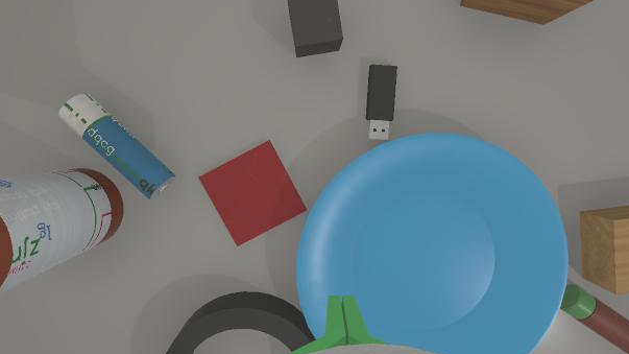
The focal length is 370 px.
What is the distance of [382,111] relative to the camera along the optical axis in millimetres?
224

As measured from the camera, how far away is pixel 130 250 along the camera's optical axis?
0.24 metres

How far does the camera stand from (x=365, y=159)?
0.700 feet

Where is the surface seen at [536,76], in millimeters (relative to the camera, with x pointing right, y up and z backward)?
(142, 64, -232)

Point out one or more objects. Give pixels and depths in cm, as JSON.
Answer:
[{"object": "cube", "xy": [315, 22], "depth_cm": 20.0}, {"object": "marker", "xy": [607, 323], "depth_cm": 22.9}, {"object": "plate", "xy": [438, 250], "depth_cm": 23.8}, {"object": "USB stick", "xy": [381, 99], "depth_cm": 22.4}, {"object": "tile", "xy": [252, 193], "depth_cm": 23.3}, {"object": "battery", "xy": [116, 145], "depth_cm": 21.1}]

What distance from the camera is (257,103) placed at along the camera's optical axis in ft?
0.76

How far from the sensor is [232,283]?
24.2 cm

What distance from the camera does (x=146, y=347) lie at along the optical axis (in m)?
0.24

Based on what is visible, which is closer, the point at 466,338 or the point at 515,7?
the point at 515,7

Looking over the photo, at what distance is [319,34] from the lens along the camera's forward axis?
0.20 meters

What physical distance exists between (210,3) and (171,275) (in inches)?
6.84

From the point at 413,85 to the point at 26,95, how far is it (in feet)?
0.79

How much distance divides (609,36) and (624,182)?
3.73 inches

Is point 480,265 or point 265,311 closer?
point 265,311

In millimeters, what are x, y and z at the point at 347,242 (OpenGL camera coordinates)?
(21, -42, -233)

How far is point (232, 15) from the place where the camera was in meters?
0.23

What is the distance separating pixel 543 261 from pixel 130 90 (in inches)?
10.97
